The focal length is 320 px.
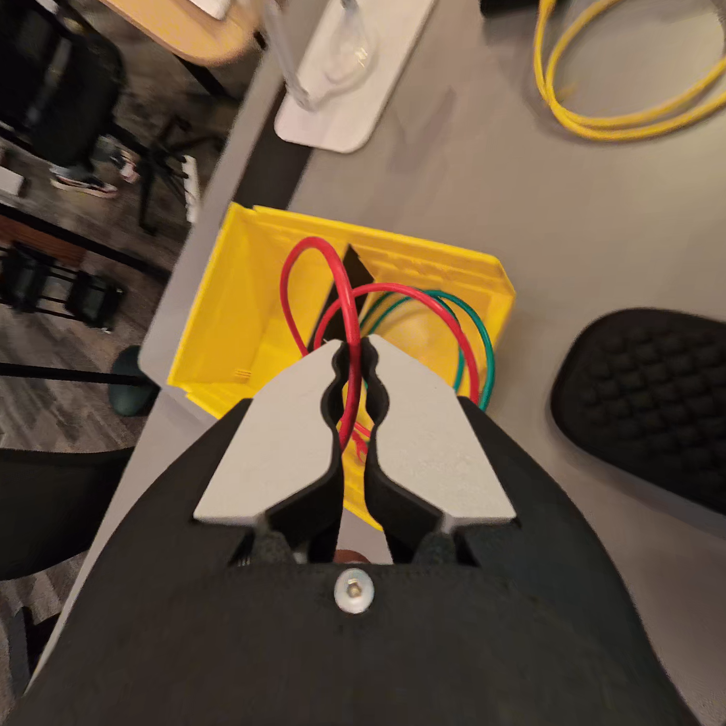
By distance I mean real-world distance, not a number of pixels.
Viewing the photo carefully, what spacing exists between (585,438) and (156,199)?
2352 mm

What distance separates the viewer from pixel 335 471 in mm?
71

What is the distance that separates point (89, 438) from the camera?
1.819 m

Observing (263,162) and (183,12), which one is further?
(263,162)

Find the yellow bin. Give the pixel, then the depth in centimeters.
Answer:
(231, 317), 38.1 centimeters

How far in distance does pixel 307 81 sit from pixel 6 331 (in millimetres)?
3440

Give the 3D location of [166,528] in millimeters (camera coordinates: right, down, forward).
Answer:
(-37, 32, 60)

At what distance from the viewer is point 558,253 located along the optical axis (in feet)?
0.990

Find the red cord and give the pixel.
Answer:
(408, 293)

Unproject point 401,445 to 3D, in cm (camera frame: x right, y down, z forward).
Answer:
(0.9, 2.0, 7.8)

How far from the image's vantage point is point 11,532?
72.1 centimetres

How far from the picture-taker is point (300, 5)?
1.615 ft

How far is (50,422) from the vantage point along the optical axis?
201.9 cm

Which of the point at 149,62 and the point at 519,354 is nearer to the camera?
the point at 519,354

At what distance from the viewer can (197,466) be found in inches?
2.84

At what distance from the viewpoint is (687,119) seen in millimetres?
269

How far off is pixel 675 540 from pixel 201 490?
33.6cm

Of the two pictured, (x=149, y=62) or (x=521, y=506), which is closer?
(x=521, y=506)

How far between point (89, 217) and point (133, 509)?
296.9 centimetres
